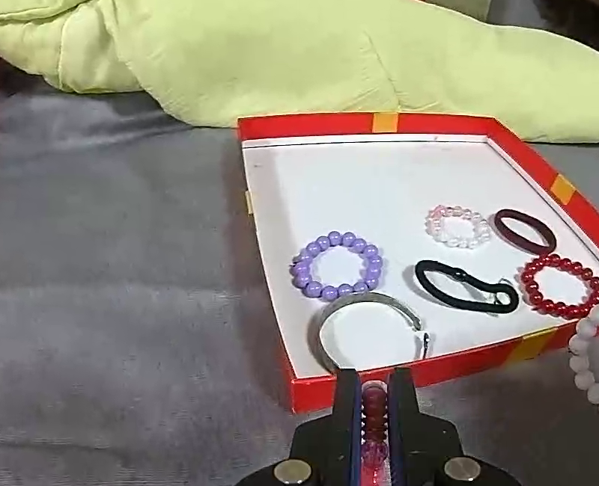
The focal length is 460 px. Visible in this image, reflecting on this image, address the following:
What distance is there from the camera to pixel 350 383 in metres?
0.112

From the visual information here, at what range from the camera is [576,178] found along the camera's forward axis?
16.91 inches

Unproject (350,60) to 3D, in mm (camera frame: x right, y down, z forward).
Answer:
(46, -181, 429)

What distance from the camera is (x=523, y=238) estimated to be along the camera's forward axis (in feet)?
1.019

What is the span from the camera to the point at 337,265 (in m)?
0.297

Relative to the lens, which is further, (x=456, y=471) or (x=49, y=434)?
(x=49, y=434)

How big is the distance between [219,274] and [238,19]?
0.815ft

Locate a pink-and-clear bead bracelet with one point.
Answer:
(373,454)

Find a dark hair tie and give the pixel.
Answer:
(510, 222)

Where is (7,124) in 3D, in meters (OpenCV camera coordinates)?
(-0.337, -0.135, 0.435)

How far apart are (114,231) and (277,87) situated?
0.213 metres

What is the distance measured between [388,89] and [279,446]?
365mm

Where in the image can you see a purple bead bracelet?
[309, 267]

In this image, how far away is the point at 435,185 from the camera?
1.240 ft

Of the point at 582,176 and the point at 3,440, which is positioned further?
the point at 582,176

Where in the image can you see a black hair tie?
[427, 283]

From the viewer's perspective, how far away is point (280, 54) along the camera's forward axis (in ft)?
1.363

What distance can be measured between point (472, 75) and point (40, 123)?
0.476m

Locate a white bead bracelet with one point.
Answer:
[581,353]

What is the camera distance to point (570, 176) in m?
0.431

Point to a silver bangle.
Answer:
(326,327)

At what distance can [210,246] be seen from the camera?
12.42 inches

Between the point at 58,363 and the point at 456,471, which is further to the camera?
the point at 58,363
